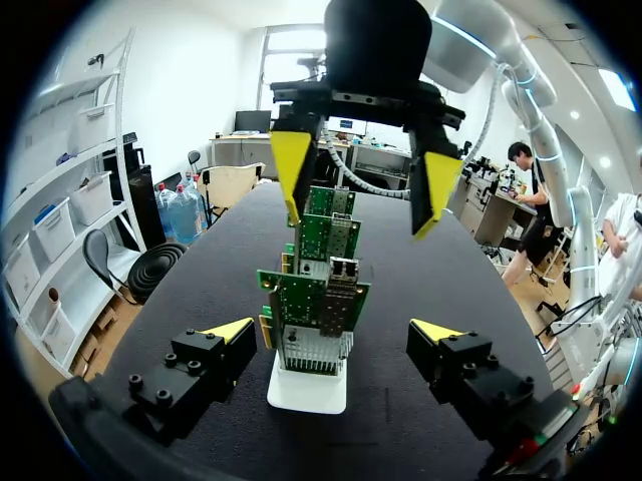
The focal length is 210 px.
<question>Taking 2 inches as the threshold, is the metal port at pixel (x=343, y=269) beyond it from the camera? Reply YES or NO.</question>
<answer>YES</answer>
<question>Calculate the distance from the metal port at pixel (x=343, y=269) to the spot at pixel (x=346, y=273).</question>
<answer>about 0.3 centimeters</answer>
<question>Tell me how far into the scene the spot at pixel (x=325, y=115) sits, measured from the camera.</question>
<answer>about 12.5 centimeters</answer>
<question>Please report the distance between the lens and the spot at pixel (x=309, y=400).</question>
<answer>about 17.0 centimeters</answer>
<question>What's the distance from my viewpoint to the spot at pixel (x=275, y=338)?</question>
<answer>about 14.7 centimeters</answer>
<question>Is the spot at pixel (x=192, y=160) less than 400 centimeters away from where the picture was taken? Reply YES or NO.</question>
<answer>YES</answer>
